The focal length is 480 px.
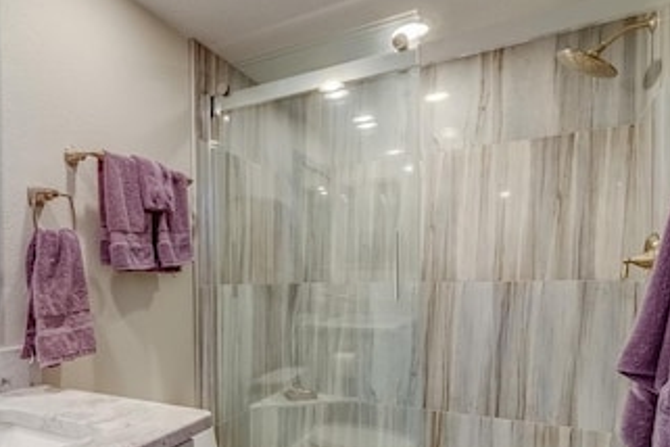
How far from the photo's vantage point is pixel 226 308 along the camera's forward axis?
2.03 m

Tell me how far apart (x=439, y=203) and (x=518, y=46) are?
0.68 meters

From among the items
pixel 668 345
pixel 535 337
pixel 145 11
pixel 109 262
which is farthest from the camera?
pixel 535 337

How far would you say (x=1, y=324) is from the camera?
103cm

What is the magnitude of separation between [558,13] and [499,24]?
10.9 inches

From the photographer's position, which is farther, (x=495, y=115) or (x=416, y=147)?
(x=495, y=115)

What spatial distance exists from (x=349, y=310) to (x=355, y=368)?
9.2 inches

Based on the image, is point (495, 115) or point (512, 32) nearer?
point (512, 32)

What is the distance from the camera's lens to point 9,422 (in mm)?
872

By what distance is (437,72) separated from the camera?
2.41m

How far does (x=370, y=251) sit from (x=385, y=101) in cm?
55

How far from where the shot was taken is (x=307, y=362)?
6.52 feet

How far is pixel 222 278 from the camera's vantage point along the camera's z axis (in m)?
2.04

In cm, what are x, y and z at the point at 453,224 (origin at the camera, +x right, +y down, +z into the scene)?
(46, 3, 231)

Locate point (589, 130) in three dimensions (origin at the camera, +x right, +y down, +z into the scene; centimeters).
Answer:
(90, -32, 223)

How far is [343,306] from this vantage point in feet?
6.40

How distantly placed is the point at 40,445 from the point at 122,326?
26.7 inches

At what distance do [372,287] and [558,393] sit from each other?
34.4 inches

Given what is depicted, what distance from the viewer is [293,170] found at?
2.05 meters

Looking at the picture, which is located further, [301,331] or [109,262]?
[301,331]

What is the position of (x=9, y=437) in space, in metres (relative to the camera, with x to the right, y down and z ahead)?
(-0.70, 0.46, 0.85)

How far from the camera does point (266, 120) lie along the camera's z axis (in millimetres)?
2082

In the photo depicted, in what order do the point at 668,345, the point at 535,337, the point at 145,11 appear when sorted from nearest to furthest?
1. the point at 668,345
2. the point at 145,11
3. the point at 535,337
